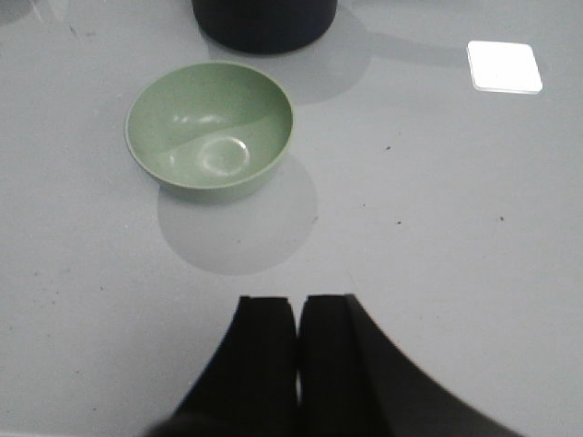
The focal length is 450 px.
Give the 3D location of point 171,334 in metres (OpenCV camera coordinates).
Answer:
(-0.087, 0.084, 0.333)

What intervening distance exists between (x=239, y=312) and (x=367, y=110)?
0.375 m

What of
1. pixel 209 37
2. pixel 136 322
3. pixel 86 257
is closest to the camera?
pixel 136 322

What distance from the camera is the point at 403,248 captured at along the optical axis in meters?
0.374

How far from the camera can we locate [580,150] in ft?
1.417

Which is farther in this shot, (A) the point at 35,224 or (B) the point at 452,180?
(B) the point at 452,180

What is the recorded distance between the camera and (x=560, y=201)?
40.3 cm

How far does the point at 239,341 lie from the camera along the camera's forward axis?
0.094 metres

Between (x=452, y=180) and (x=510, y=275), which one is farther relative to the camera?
(x=452, y=180)

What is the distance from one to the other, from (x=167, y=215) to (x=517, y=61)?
0.400 meters

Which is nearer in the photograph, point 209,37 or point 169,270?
point 169,270

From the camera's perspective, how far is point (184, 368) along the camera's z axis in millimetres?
322

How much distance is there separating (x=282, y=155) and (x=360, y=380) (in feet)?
0.919

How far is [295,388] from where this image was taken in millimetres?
85

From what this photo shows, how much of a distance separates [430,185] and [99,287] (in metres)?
0.289

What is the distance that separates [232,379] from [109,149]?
378mm

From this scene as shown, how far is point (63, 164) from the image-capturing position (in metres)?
0.404

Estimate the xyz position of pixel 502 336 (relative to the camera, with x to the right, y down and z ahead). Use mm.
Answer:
(156, 87, 342)

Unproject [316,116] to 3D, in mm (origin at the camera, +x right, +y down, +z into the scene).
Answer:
(24, -100, 444)

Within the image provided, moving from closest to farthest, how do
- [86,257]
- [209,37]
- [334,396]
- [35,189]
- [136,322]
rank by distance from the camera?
[334,396]
[136,322]
[86,257]
[35,189]
[209,37]

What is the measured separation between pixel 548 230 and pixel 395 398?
1.212 feet

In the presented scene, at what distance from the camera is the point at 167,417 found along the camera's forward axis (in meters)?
0.309

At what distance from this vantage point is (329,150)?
42.3 cm
